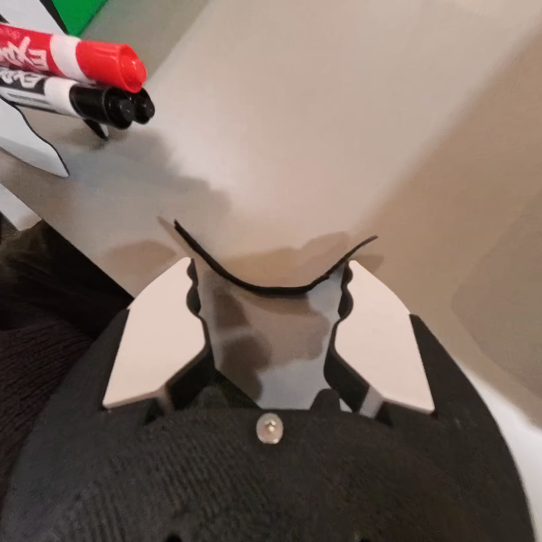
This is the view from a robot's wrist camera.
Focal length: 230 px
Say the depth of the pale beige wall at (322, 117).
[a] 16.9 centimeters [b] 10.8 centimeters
a

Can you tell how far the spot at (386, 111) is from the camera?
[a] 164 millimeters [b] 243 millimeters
a

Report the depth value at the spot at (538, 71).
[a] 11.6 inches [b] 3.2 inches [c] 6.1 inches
c

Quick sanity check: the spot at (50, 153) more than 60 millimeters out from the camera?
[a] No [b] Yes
b

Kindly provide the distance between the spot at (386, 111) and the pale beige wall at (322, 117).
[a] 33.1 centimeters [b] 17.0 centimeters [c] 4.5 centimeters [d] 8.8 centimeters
c

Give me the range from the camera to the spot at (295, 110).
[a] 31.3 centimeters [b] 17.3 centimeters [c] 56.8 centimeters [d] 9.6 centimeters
b

